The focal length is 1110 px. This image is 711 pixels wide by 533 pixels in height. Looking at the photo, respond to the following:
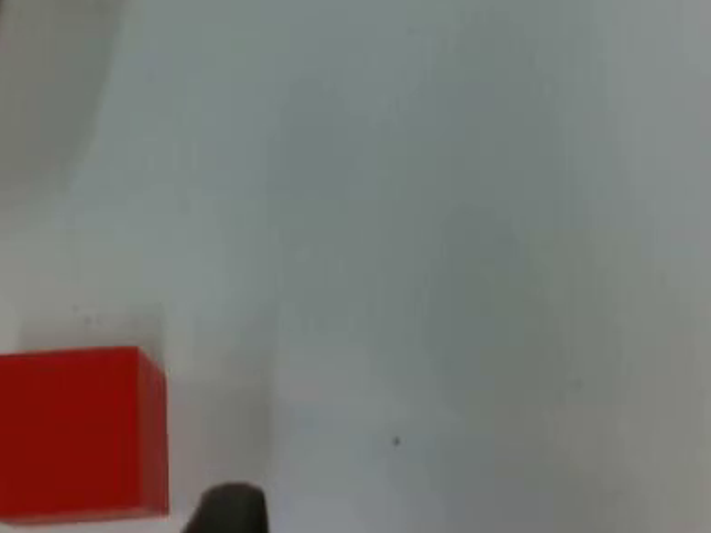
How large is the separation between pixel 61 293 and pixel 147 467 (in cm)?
8.5

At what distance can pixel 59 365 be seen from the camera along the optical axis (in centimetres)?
32.6

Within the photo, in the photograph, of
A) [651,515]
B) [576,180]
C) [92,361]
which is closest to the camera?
[92,361]

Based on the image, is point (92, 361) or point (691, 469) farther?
point (691, 469)

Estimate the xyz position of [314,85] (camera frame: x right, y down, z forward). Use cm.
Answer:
(-1.5, -6.6, 40.6)

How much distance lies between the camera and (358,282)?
383mm

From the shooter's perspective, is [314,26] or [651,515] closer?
[651,515]

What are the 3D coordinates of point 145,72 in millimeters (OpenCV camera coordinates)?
(-77, -72, 409)

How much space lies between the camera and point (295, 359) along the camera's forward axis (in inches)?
14.79

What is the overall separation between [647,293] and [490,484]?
0.276 ft

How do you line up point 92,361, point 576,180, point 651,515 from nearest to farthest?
point 92,361, point 651,515, point 576,180

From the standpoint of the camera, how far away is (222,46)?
0.411 metres

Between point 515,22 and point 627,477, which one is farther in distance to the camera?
point 515,22

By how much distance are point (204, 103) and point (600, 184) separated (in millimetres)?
144

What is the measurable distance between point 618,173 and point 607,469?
103mm

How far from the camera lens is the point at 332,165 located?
39.7cm

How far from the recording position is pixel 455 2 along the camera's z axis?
0.416 metres

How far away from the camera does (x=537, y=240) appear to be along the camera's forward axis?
0.387 metres

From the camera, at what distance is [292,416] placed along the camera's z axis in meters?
0.370

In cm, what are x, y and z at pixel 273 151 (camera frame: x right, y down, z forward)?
(-2.9, -4.1, 39.9)

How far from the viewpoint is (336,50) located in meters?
0.410

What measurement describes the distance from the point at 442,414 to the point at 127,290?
4.56 inches

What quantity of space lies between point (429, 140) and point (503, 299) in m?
0.064
